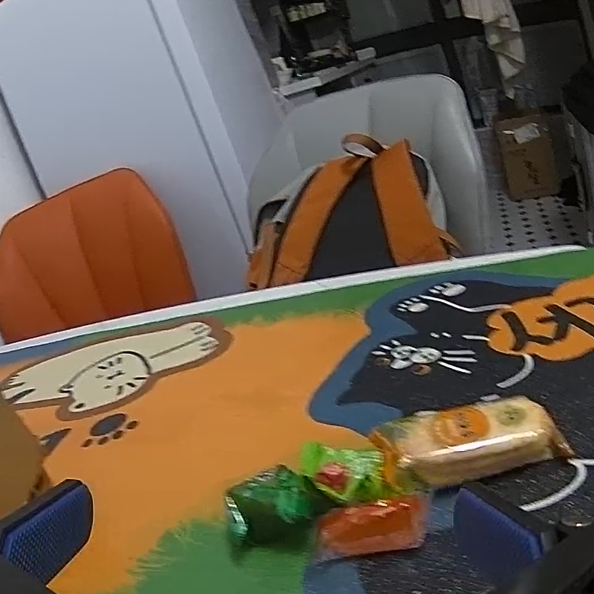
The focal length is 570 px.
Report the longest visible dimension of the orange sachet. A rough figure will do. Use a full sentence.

Along its longest axis, the orange sachet measures 54 mm.

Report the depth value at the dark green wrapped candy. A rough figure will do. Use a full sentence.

The dark green wrapped candy is at a depth of 281 mm.

